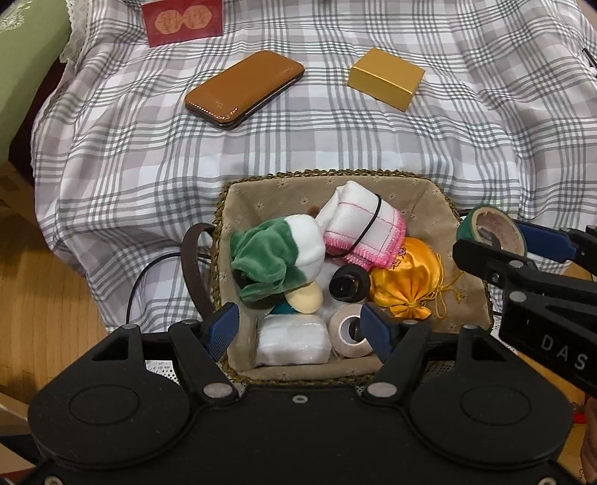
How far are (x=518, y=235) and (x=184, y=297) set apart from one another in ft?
0.99

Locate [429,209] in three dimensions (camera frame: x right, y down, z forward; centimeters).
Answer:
(13.8, -3.8, 28.1)

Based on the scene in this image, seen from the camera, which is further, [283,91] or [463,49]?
[463,49]

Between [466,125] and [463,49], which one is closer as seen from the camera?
[466,125]

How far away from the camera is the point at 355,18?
0.39 metres

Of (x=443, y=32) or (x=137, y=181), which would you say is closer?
(x=137, y=181)

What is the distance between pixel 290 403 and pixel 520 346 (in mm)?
84

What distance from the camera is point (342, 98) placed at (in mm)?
312

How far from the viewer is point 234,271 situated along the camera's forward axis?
219 mm

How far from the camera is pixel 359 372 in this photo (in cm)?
17.3

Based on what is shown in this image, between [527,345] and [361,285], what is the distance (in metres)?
0.18

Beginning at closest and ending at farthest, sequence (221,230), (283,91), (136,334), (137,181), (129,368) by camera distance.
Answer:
(129,368), (136,334), (221,230), (137,181), (283,91)

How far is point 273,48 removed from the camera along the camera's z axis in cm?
35.1

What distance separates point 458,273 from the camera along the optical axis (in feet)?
0.80

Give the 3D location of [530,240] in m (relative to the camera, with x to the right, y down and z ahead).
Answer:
(0.144, -0.002, 0.134)

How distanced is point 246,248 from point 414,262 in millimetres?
161

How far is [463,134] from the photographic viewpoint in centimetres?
29.8

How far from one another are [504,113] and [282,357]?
1.495 feet

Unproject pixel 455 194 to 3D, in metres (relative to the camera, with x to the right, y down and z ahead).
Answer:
(0.176, -0.057, 0.285)

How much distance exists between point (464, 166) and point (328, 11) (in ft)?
1.24

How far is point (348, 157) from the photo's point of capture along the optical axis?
27.4cm

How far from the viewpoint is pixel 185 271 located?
17.6 centimetres

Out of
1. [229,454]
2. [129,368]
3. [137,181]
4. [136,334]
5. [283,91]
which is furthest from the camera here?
[283,91]
